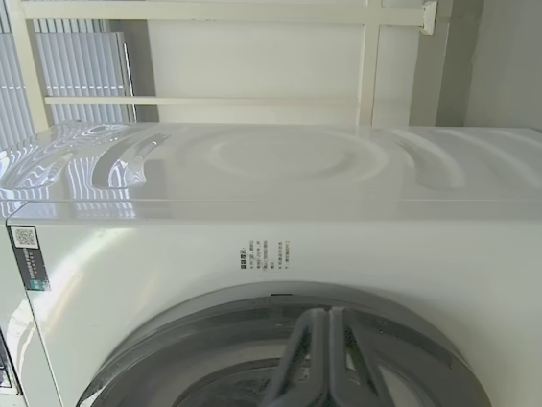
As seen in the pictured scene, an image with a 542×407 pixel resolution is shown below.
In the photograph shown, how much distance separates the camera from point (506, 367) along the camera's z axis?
453 mm

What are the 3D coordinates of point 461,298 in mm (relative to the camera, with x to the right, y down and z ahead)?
(178, 87, 419)

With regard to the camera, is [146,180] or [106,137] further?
[106,137]

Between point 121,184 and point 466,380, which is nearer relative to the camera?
point 466,380

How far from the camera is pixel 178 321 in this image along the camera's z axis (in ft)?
1.334

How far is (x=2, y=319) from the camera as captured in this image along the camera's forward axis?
17.45 inches

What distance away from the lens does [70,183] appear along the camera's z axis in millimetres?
484

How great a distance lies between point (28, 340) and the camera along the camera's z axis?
450 millimetres

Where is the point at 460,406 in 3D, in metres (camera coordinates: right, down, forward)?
(0.181, 0.193, 0.420)

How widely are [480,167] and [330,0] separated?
536 millimetres

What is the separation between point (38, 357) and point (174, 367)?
0.136m

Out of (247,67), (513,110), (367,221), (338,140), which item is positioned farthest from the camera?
(247,67)

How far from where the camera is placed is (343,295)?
40.0 centimetres

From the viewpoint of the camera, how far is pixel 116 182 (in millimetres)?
485

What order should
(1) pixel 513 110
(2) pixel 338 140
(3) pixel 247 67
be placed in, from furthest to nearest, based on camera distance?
(3) pixel 247 67 → (1) pixel 513 110 → (2) pixel 338 140

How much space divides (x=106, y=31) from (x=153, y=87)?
127 millimetres

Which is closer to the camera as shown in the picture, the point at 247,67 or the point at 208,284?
the point at 208,284

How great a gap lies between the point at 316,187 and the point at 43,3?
2.292ft

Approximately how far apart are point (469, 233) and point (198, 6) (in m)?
0.677

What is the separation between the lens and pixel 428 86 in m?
0.882

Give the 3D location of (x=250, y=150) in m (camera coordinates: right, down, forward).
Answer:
(-0.022, -0.062, 0.564)

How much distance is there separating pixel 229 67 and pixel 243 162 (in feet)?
1.529

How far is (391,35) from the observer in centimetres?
89.8
